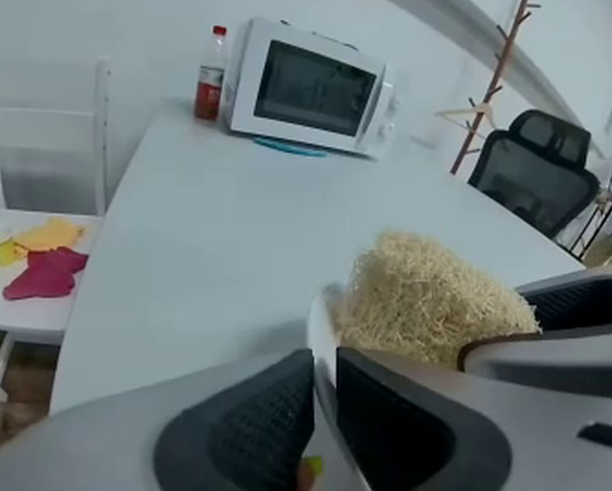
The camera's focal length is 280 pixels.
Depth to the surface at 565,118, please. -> 64.8 inches.
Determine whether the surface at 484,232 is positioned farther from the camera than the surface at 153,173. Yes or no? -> Yes.
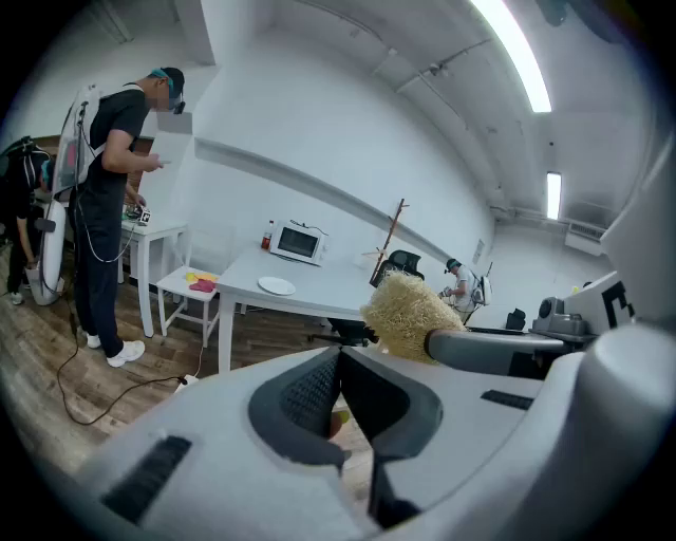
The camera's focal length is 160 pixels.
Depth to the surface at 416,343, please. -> 4.5 inches.
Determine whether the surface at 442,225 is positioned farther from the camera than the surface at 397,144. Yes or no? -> Yes.
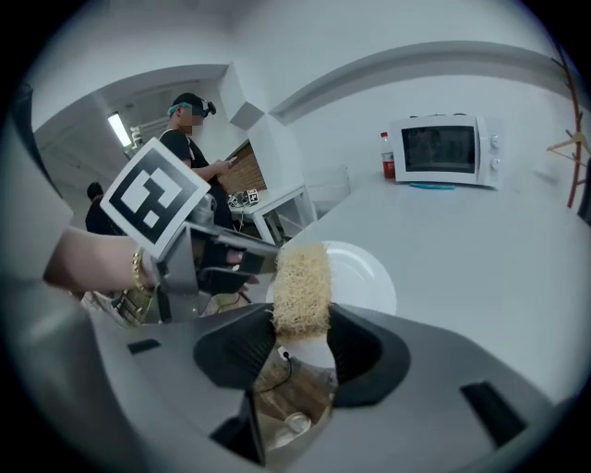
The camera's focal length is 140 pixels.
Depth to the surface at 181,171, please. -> 3.0 inches.
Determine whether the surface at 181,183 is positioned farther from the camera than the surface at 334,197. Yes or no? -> No.
